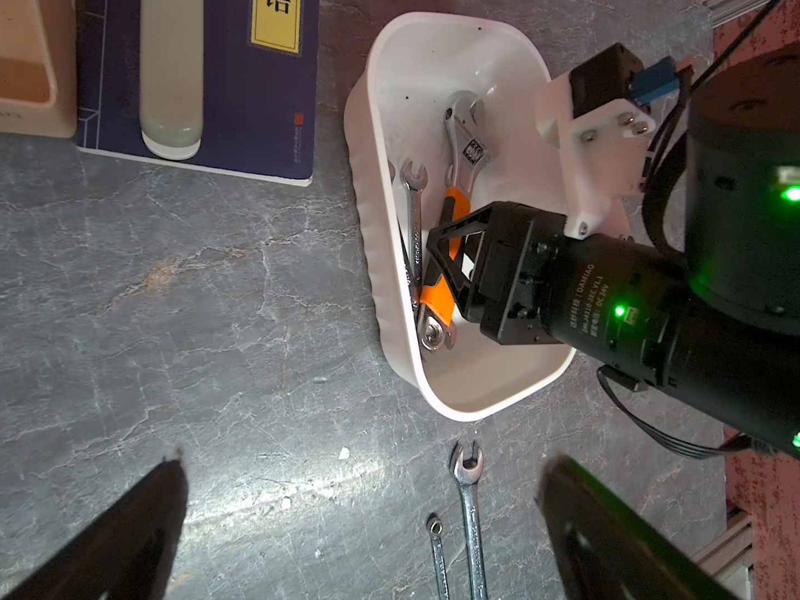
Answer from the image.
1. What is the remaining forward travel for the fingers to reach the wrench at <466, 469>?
Something like 149 millimetres.
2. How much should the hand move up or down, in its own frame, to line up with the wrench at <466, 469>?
The gripper should go 203 millimetres down.
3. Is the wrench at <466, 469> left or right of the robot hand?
Should be right.
